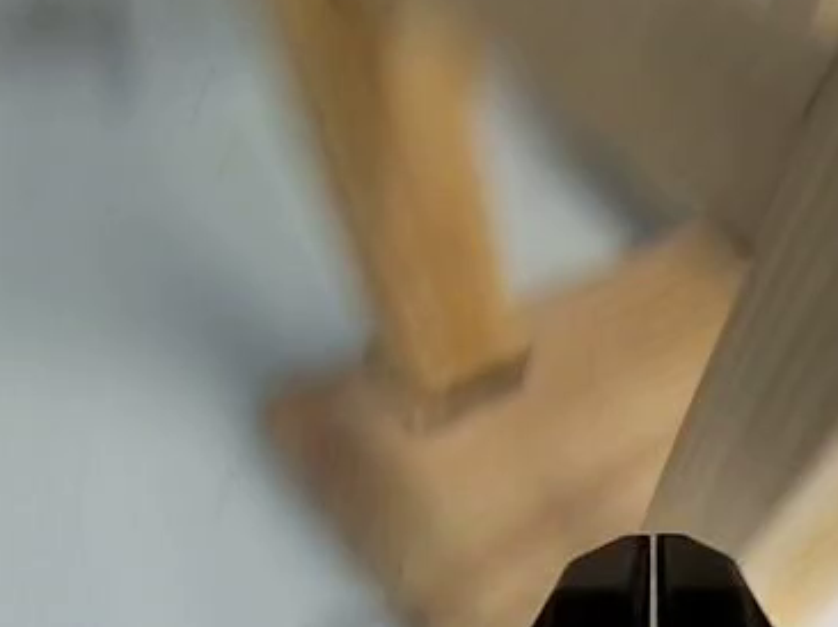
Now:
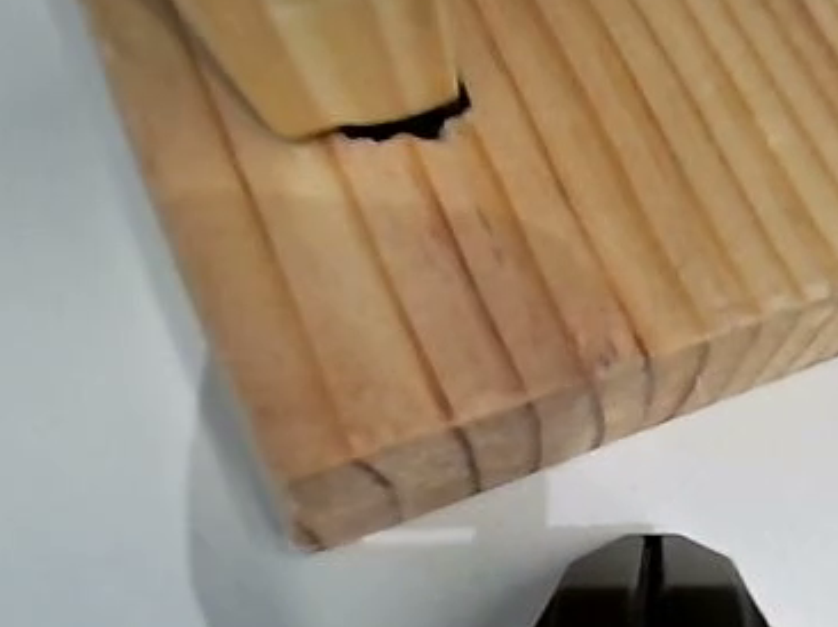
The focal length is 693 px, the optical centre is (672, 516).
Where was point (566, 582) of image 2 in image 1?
on the gripper
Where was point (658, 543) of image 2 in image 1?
on the gripper
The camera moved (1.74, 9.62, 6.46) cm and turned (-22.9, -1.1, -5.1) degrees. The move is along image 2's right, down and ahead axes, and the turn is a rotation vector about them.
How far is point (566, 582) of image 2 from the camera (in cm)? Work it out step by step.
Match in image 1: it moves with the camera, so can't triangulate
Estimated depth ≈ 8.2 cm
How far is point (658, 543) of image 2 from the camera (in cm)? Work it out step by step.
Match in image 1: it moves with the camera, so can't triangulate
Estimated depth ≈ 9.6 cm
